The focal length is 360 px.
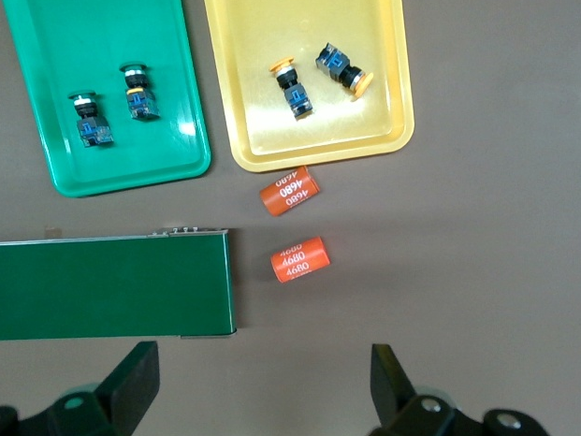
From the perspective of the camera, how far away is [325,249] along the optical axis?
1.880ft

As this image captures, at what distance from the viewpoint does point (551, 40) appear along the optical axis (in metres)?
0.507

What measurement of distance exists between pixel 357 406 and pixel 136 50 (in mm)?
673

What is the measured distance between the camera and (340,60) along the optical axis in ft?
1.617

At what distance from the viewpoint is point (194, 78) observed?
1.724ft

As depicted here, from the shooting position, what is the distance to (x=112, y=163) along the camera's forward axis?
570 millimetres

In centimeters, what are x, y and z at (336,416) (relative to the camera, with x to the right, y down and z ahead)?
(7.9, 34.3, 61.7)

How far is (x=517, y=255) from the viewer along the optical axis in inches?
21.90

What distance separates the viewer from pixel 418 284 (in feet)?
1.878

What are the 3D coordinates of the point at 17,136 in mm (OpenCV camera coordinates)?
(-432, -130, 571)

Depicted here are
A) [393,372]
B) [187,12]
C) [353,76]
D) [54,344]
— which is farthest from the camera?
[54,344]

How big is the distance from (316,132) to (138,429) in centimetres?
60.5

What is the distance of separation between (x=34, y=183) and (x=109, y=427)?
623 millimetres

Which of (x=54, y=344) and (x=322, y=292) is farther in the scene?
(x=54, y=344)

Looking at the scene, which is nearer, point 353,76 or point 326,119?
point 353,76

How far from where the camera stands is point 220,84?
0.515 m

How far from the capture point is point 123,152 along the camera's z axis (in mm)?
566

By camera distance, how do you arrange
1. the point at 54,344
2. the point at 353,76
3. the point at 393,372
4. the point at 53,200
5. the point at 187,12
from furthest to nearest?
1. the point at 54,344
2. the point at 53,200
3. the point at 187,12
4. the point at 353,76
5. the point at 393,372

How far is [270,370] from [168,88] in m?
0.482

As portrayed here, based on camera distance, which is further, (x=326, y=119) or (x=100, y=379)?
(x=100, y=379)

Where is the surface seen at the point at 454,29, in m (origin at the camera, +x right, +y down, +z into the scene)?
(0.233, -0.268, 0.511)

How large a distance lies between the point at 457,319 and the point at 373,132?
32.7cm

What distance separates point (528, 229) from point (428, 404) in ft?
1.815
